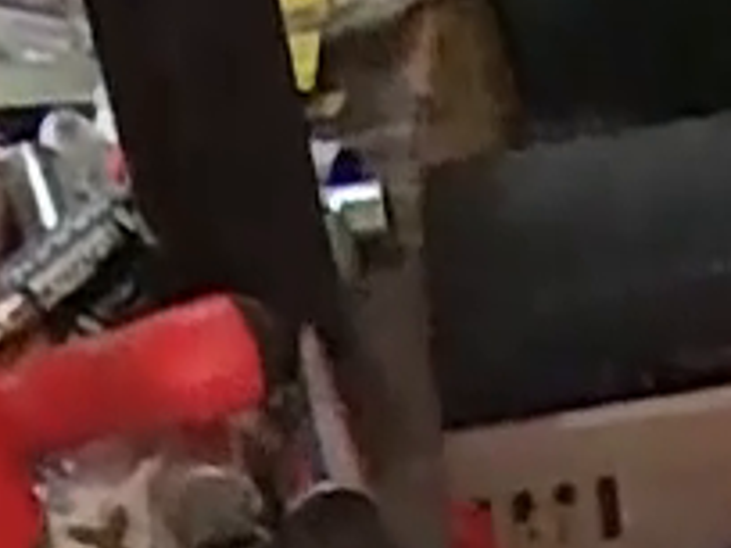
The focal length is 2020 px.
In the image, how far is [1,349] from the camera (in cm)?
72.0

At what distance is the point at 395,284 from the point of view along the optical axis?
30.28 inches

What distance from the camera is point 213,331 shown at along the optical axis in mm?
604

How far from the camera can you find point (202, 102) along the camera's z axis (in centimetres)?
69.5

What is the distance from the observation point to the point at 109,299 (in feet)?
2.498

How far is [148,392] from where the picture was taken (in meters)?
0.626

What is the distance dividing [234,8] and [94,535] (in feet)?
0.591

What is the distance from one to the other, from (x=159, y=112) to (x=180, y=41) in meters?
0.030

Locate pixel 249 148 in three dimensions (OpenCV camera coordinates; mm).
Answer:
(-40, -43, 700)

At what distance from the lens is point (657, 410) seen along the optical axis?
126.9 cm

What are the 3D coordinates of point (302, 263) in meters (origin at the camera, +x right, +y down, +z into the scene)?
(-0.022, -0.004, 0.720)

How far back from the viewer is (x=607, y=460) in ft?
4.157

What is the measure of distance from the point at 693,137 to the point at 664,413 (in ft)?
0.628

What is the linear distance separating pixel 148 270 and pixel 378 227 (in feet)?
0.332

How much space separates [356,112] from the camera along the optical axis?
1.003 metres

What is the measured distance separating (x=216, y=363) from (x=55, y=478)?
0.101 metres

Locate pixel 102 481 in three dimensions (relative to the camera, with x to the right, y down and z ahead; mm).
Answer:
(-86, 68, 663)
